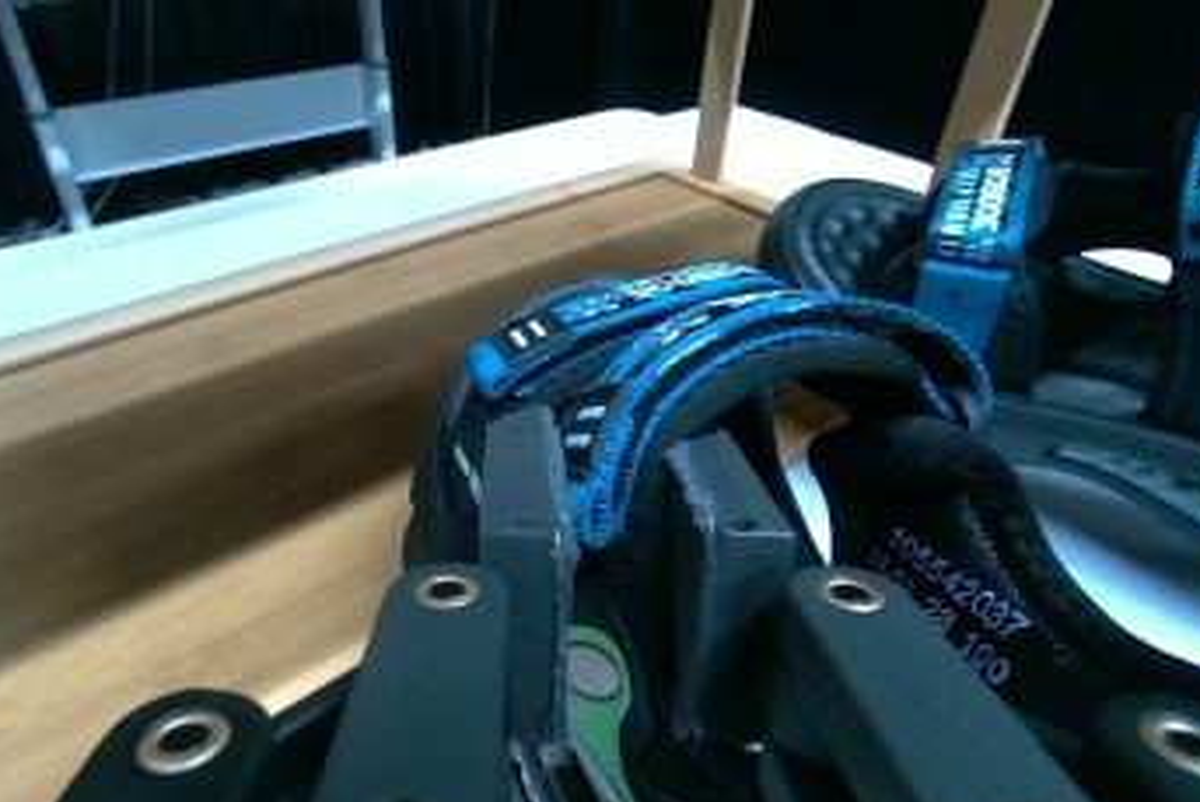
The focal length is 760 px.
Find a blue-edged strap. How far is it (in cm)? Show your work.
Pixel: (984, 201)
Edge pixels: (933, 224), (1020, 250)
Size in pixels = sqrt((1020 - 933)^2 + (250 - 224)^2) = 91 px
Physical size: about 1.9 cm
Depth = focal length * physical size / size in pixels = 760 * 1.9 / 91 = 15.9 cm
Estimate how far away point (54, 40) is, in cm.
171.8
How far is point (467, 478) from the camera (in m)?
0.137
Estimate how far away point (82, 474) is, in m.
0.235
